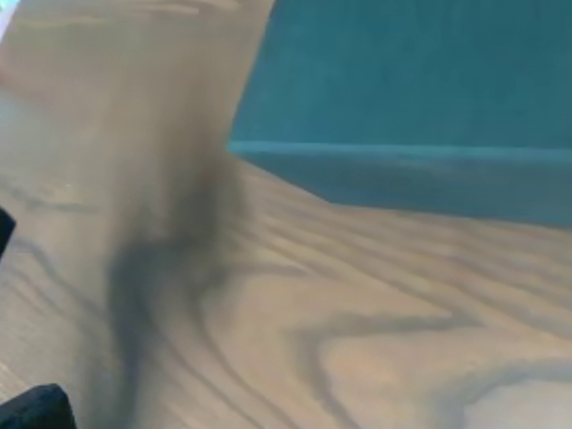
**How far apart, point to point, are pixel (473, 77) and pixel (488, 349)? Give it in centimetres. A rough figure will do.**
I get 13 cm.

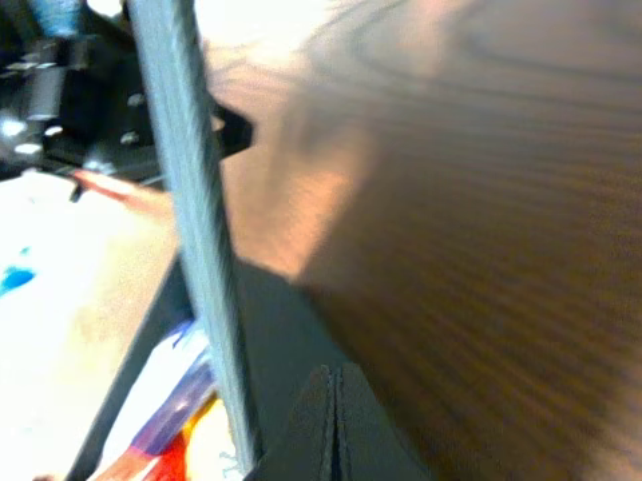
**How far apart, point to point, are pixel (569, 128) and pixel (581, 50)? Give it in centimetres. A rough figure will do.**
I get 4 cm.

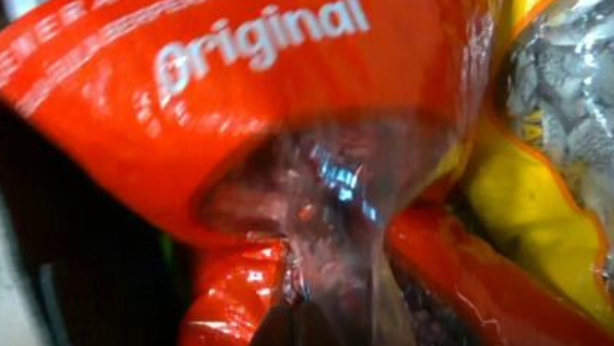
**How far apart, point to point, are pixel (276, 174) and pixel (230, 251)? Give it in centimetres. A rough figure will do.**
I get 3 cm.

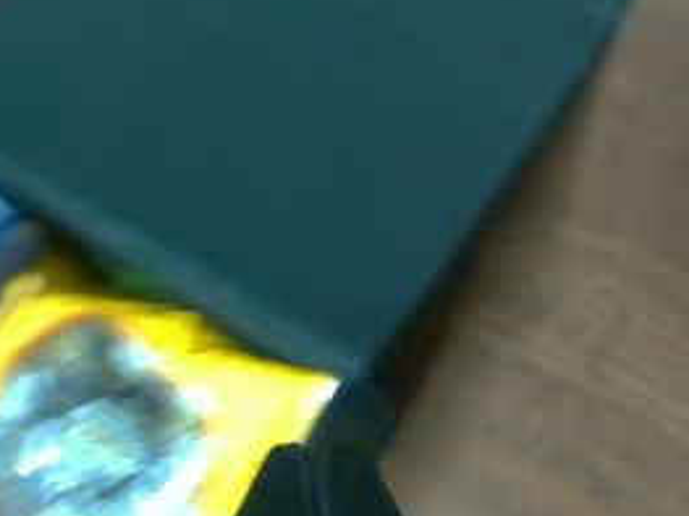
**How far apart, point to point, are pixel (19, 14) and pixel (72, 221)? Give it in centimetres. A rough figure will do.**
I get 10 cm.

